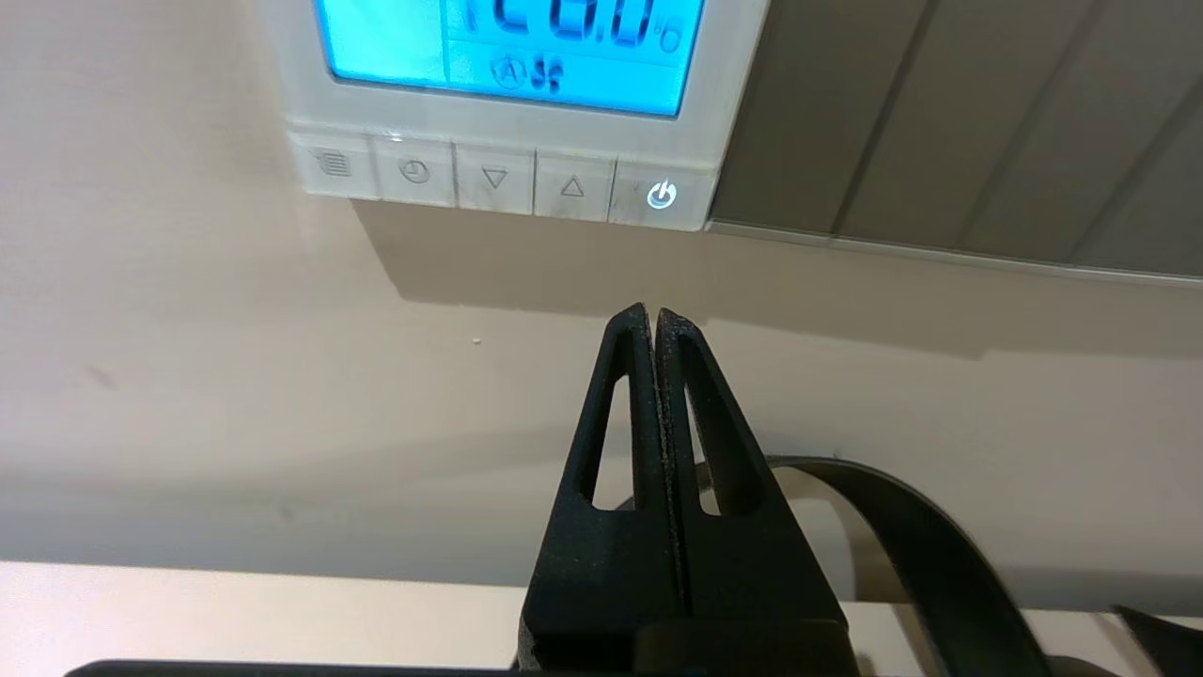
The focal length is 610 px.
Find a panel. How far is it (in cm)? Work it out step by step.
Pixel: (733, 93)
Endpoints: (285, 115), (736, 115)
Apparent size = 736 - 285 = 451 px
Real size ≈ 8.4 cm
Depth = focal length · real size / apparent size = 610 · 8.4 / 451 = 11.4 cm
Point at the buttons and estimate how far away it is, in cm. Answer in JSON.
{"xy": [494, 177], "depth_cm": 12.3}
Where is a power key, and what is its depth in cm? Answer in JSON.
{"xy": [663, 194], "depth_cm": 12.6}
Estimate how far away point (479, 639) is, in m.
0.234
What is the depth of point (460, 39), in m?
0.105
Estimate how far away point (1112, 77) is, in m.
0.112
